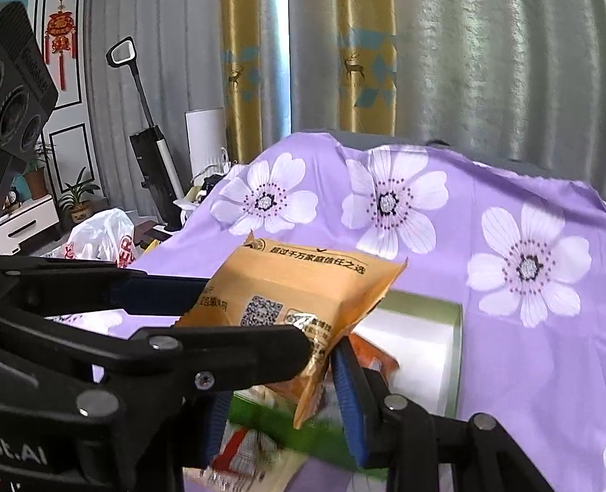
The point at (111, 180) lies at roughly 1.966 meters from the camera.
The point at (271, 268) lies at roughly 0.128 meters from the camera.
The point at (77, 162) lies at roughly 1.845 meters from the camera.
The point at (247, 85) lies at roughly 1.129 meters from the camera.
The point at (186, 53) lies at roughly 1.193 meters from the camera.
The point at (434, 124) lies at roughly 0.847 meters from the camera.
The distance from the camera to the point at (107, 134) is 1.778 meters.
